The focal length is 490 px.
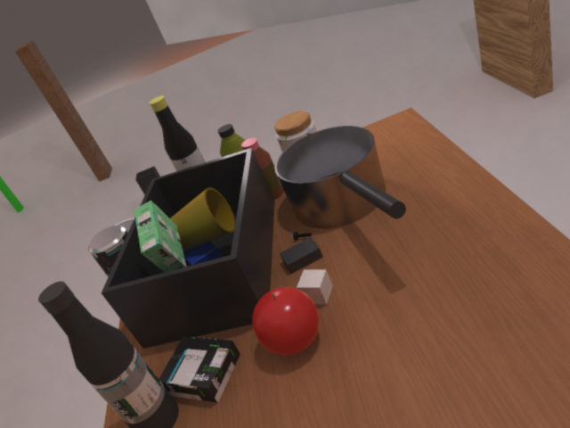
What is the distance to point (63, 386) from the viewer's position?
5.670 ft

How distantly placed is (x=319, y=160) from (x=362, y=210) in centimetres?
16.4

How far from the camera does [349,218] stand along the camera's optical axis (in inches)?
31.44

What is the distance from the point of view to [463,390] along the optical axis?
1.703ft

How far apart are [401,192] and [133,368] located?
50.3cm

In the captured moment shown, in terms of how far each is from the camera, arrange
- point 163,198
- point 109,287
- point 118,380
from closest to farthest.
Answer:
point 118,380 < point 109,287 < point 163,198

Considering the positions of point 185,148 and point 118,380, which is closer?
point 118,380

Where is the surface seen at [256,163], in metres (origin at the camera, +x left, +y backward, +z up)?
(0.051, -0.870, 0.089)

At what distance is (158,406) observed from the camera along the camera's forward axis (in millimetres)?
579

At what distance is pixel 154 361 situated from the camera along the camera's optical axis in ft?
2.299

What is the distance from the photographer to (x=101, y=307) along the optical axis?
2.036 metres

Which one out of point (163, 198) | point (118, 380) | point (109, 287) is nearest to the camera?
point (118, 380)

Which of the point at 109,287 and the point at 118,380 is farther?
the point at 109,287

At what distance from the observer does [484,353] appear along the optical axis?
545 millimetres

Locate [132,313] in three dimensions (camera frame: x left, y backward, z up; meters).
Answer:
(0.215, -0.687, -0.139)

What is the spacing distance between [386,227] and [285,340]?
27.0 cm

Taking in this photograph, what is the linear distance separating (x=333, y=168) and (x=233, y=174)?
7.39 inches

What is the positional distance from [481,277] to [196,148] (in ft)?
1.889

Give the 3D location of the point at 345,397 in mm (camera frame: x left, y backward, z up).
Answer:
(-67, -557, -204)

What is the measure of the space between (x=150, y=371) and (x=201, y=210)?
0.836 ft

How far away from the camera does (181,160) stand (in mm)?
952

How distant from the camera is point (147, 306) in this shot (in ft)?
2.226
